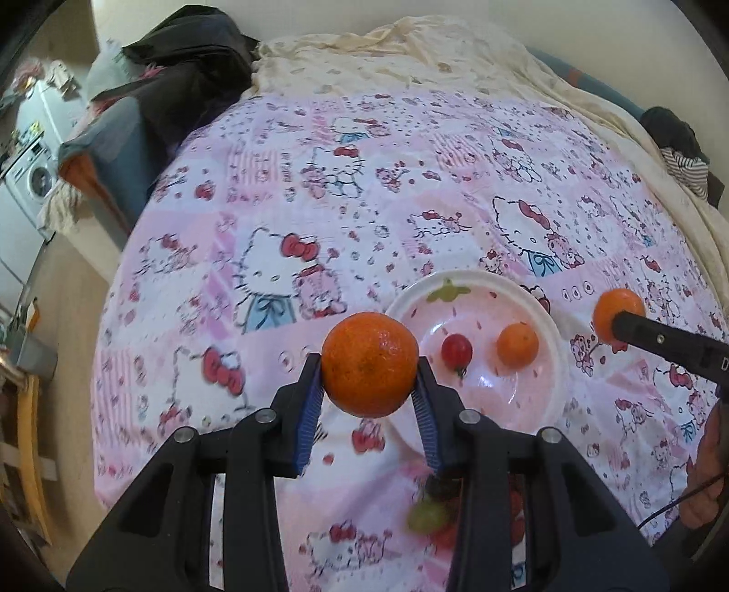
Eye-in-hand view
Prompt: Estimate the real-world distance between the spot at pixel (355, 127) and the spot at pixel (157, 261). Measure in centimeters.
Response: about 40.5 cm

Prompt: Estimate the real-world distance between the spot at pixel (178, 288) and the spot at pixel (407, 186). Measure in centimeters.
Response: about 31.8 cm

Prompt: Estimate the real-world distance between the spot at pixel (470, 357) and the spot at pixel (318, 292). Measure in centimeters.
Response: about 15.3 cm

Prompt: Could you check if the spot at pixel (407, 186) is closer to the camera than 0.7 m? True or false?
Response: true

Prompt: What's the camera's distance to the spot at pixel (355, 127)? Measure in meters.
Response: about 0.460 m

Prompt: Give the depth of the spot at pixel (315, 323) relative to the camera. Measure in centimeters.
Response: about 24.9 cm

